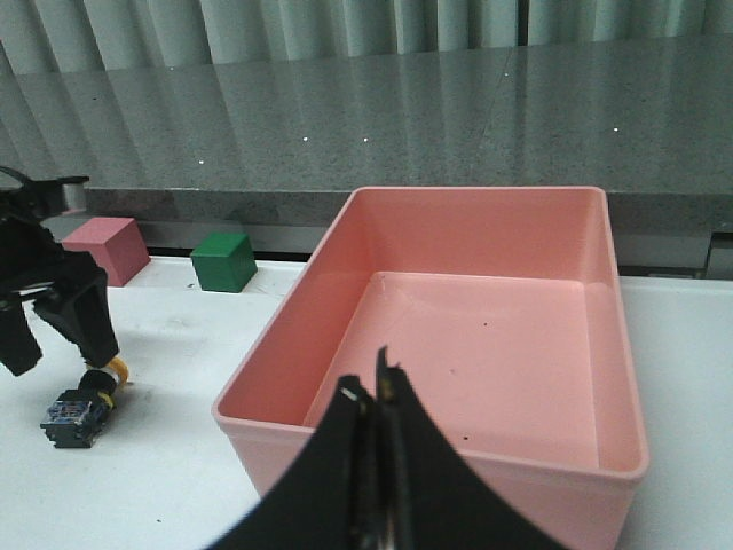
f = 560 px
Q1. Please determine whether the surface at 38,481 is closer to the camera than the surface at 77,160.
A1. yes

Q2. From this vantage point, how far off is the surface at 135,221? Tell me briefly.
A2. The camera is 0.701 m from the surface at 135,221.

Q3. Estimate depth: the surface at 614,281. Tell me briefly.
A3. Roughly 0.399 m.

